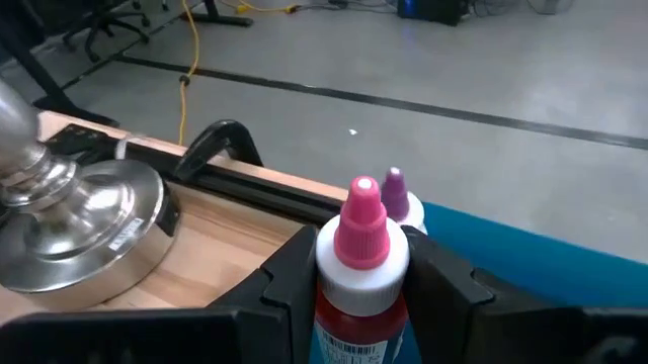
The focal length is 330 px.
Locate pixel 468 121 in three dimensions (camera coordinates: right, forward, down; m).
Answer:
(0.671, 1.573, -0.295)

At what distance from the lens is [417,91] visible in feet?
5.84

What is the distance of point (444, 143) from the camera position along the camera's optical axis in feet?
4.92

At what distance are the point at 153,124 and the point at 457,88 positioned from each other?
1.70m

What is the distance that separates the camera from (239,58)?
228.8 cm

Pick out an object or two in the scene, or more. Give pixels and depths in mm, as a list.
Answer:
- red food coloring bottle [361,303]: 84 mm

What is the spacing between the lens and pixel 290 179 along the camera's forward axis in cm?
29.9

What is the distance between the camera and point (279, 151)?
62.80 inches

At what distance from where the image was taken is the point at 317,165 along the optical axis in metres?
1.50

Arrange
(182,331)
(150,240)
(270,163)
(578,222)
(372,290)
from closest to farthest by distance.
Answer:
(182,331)
(372,290)
(150,240)
(578,222)
(270,163)

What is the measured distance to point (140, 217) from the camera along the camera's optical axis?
255 millimetres

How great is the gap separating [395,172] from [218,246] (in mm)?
184

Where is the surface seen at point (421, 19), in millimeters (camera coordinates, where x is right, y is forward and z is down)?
(669, 2349, -1178)

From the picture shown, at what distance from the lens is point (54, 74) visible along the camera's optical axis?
246.1cm

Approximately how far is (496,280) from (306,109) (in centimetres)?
177.8

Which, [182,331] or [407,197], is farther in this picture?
[407,197]

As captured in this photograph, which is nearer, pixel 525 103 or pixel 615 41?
pixel 525 103

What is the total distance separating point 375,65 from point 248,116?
0.84 m
